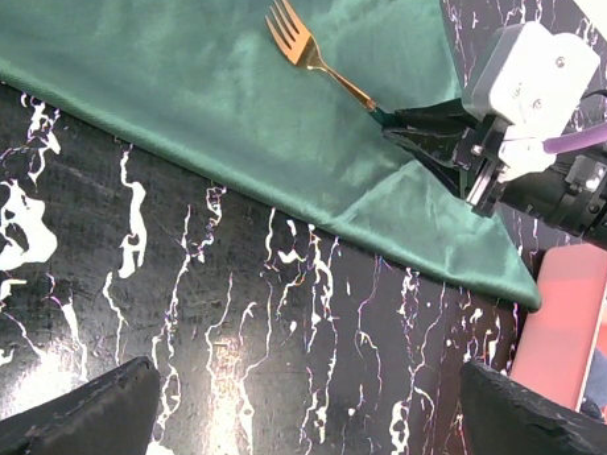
[request] Is the fork seen at x=294, y=40 still farther away than 500 mm along the line the tool tip is pointing?
[reply] no
[request] what sideways move puts the gripper in line with the fork seen at x=294, y=40? Answer in millimeters.
[reply] left by 16 mm
